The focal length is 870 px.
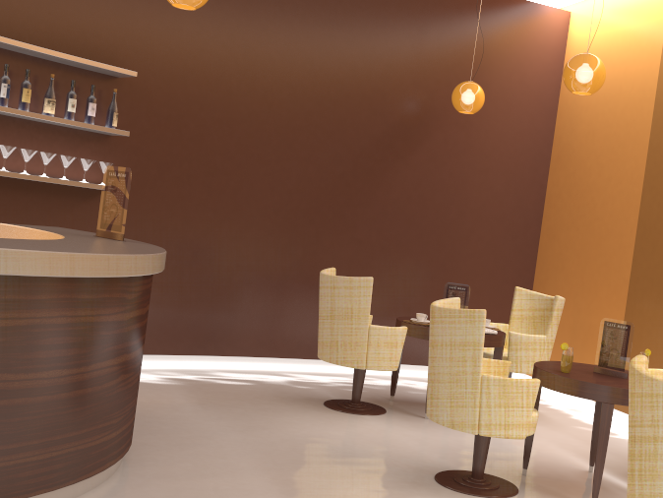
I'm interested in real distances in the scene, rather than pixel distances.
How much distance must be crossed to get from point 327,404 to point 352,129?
8.82ft

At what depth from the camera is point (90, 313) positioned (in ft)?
12.4

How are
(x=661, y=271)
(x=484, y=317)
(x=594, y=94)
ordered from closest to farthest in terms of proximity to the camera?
1. (x=484, y=317)
2. (x=661, y=271)
3. (x=594, y=94)

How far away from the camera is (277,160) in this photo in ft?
25.1

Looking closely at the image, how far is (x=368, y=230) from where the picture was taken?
26.6 ft

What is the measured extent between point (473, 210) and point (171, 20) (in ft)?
11.1

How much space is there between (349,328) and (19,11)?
10.4 ft

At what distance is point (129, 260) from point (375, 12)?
15.7ft

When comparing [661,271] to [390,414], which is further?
[661,271]

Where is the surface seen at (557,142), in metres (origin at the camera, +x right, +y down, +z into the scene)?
(2.28, -1.08, 8.68)

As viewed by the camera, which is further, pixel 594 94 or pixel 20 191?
pixel 594 94

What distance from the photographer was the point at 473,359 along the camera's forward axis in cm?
454

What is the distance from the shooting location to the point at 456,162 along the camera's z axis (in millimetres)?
8410

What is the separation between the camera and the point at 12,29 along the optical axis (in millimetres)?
6151

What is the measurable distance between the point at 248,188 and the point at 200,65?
1096 millimetres

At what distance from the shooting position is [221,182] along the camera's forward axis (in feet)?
24.3

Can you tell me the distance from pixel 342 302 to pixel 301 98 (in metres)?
2.28

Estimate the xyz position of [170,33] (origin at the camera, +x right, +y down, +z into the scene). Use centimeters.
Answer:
(-127, -170, 700)

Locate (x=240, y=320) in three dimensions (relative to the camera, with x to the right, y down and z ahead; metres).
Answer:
(-0.78, 0.62, 7.61)

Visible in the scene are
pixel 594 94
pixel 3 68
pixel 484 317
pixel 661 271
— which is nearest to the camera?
pixel 484 317

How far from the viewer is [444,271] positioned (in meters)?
8.45

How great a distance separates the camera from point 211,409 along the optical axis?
5950mm

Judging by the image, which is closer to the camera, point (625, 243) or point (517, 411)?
point (517, 411)
